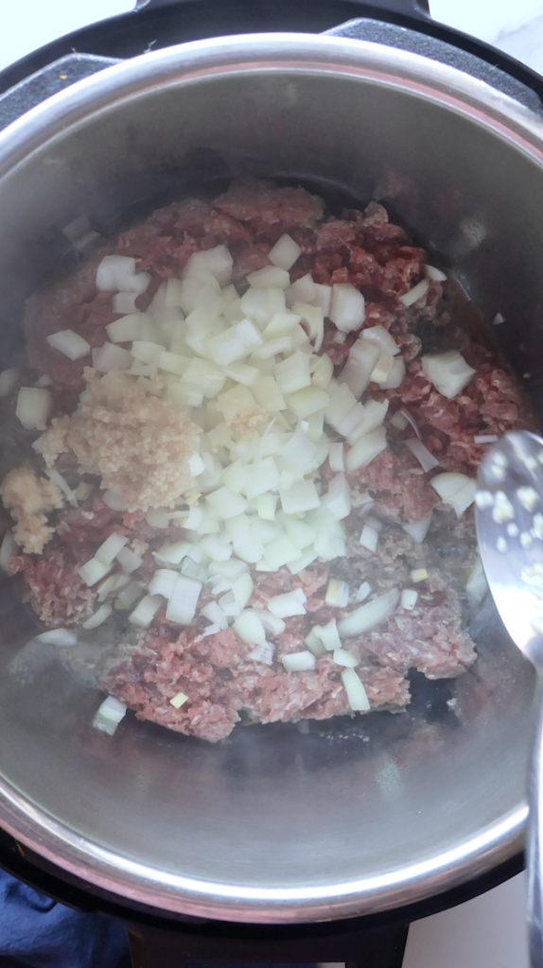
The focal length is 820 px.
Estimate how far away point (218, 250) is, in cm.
27.6
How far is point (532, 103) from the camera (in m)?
0.224
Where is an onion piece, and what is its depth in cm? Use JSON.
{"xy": [369, 614], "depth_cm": 29.8}
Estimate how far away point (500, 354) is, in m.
0.294
